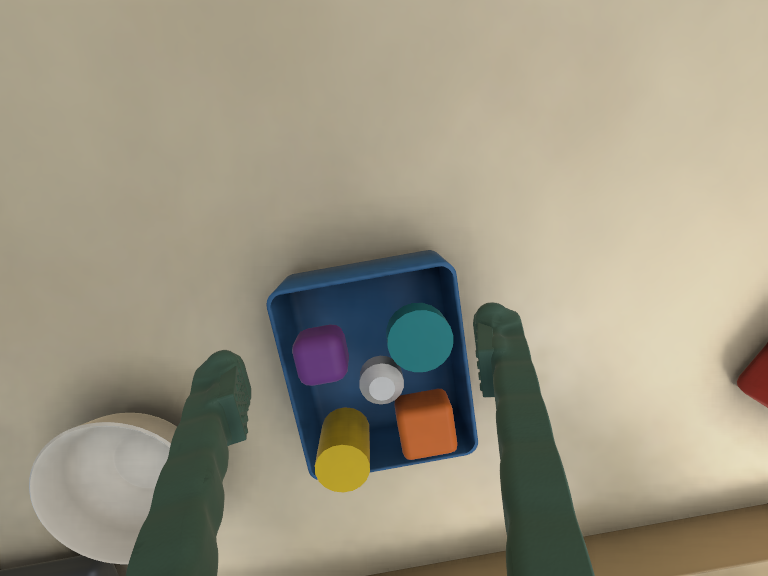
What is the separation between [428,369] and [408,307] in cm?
4.0

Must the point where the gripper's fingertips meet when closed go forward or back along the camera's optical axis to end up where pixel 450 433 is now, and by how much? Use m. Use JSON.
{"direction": "forward", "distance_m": 0.071}

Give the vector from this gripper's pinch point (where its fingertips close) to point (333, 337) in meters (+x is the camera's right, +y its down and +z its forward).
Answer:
(-0.019, 0.000, 0.053)

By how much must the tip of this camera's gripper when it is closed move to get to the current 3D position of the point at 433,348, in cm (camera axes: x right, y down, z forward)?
(4.0, 0.9, 6.8)

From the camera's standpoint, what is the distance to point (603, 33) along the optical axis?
0.266 m

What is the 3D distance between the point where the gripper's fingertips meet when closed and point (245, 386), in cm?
4.9

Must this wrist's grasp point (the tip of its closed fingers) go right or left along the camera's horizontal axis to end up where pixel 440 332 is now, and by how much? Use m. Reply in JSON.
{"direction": "right", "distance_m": 0.044}

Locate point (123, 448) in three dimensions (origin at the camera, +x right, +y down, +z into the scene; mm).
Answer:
(-209, 128, 316)

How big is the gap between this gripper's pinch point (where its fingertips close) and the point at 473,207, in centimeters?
16.6

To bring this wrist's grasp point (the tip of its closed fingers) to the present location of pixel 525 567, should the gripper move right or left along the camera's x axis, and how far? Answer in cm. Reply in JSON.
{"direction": "right", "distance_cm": 3.1}

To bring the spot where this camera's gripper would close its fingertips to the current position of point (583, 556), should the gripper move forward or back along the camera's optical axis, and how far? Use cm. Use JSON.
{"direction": "back", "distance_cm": 11.2}

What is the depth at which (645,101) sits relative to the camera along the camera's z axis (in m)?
0.278

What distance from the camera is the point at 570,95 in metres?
0.275

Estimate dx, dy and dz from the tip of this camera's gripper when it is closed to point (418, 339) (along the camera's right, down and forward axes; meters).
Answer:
(0.030, 0.003, 0.066)

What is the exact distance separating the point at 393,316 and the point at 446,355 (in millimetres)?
40

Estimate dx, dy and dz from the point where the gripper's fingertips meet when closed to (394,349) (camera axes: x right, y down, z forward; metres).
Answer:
(0.016, 0.009, 0.067)

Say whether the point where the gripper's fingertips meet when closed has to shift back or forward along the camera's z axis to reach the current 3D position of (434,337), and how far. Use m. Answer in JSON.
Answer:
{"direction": "forward", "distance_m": 0.066}

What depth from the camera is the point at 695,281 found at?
31.2 centimetres

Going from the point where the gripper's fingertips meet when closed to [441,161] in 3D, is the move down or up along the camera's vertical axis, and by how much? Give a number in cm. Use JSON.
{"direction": "up", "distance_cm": 11.8}

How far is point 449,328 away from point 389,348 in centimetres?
3.8
